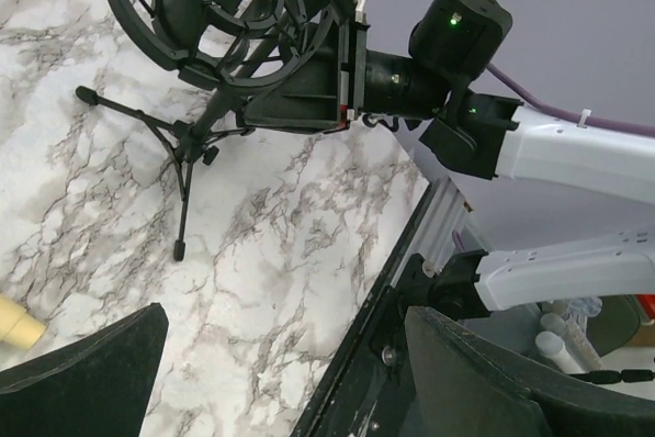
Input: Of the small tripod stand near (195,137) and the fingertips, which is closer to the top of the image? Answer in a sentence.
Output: The small tripod stand near (195,137) is closer to the top edge than the fingertips.
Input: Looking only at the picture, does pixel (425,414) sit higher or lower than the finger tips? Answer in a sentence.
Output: Pixel (425,414) is lower in the picture.
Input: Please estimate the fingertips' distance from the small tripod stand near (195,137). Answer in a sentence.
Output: From the end effector fingertips to the small tripod stand it is 33.0 cm.
